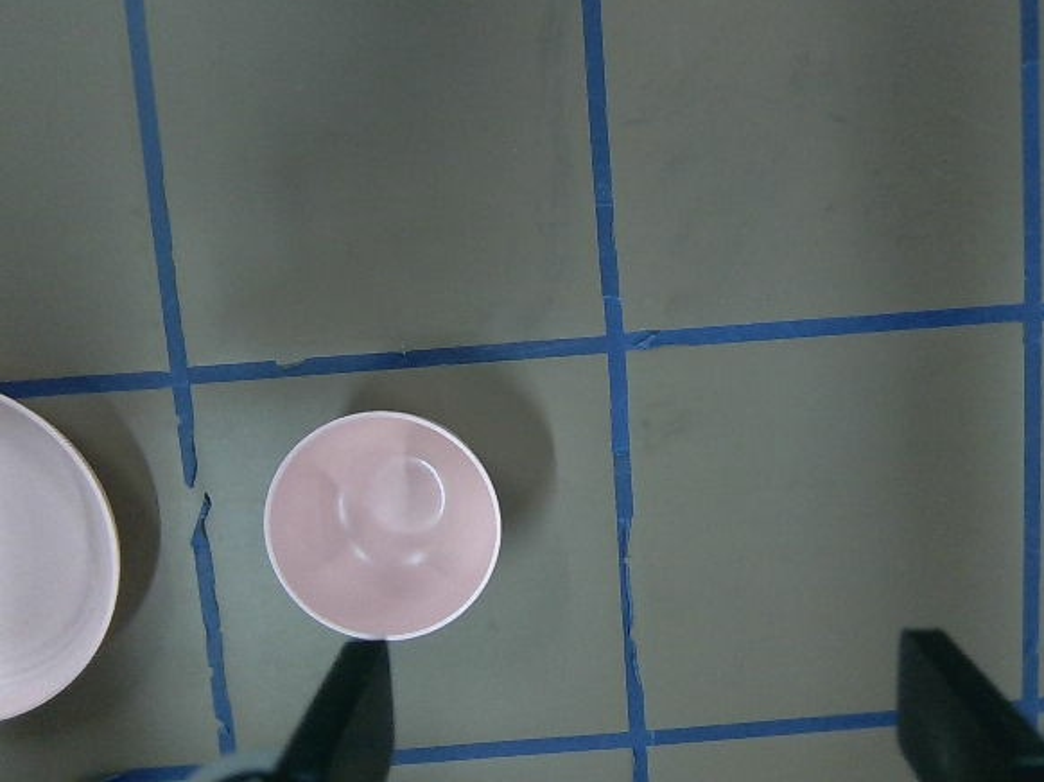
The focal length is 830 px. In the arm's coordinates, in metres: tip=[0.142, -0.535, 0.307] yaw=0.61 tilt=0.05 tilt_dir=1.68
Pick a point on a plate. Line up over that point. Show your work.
Plate: at (58, 526)
Spot straight below the gripper: (591, 424)
Error right in the picture: about -0.301 m
Error up in the picture: about -0.050 m
Picture right, in the arm's axes = (cos(yaw), sin(yaw)) = (cos(0.61), sin(0.61)) = (0.820, 0.573)
Picture up, in the arm's axes = (-sin(yaw), cos(yaw)) = (-0.573, 0.820)
Move = error right * picture right + error up * picture up = -0.301 * (0.820, 0.573) + (-0.050) * (-0.573, 0.820) = (-0.218, -0.213) m
Goal = tip + move = (0.142, -0.535) + (-0.218, -0.213) = (-0.076, -0.748) m
Distance to move = sqrt((-0.218)^2 + (-0.213)^2) = 0.305 m
Lined up already (within 0.02 m)? 0.305 >= 0.02, so no
